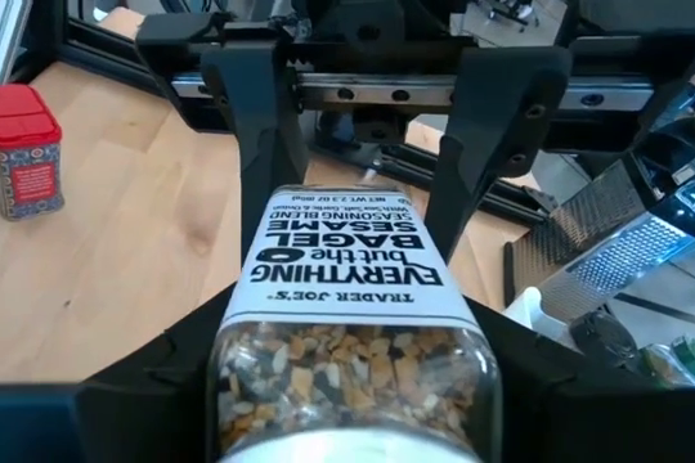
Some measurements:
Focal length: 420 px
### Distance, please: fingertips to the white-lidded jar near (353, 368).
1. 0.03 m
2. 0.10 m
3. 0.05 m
3

